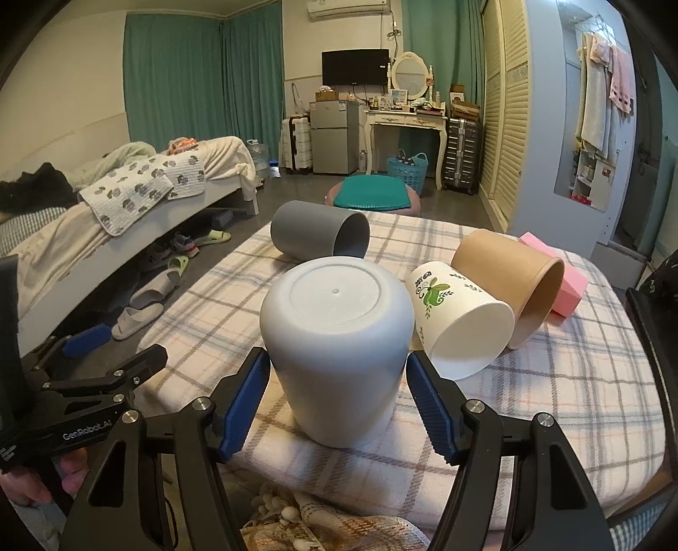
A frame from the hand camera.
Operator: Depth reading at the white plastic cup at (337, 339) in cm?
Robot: 9.0 cm
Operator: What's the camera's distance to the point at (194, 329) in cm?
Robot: 22.8 cm
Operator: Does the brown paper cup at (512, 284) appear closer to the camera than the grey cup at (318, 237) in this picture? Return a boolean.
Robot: true
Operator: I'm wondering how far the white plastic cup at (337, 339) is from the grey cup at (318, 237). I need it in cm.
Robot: 18.3 cm
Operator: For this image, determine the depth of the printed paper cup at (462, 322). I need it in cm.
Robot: 14.9 cm
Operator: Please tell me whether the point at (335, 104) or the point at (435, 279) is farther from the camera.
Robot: the point at (335, 104)
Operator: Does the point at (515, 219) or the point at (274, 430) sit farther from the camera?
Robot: the point at (515, 219)
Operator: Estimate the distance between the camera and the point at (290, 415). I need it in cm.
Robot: 16.3 cm
